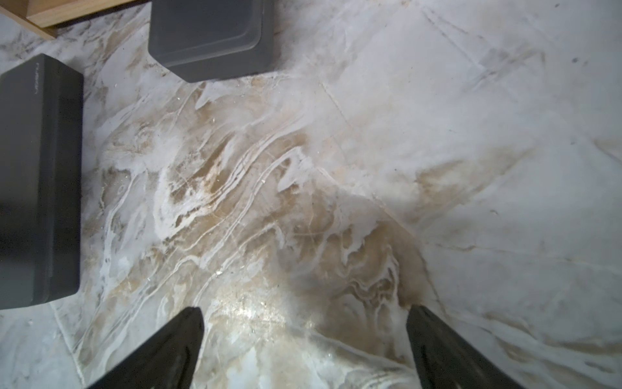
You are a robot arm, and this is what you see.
Operator: Give the depth of the black case at (48,216) relative to the camera.
Robot: Approximately 17 centimetres
Operator: Which way is the black case at (48,216) from the gripper, left or right?
Robot: Left
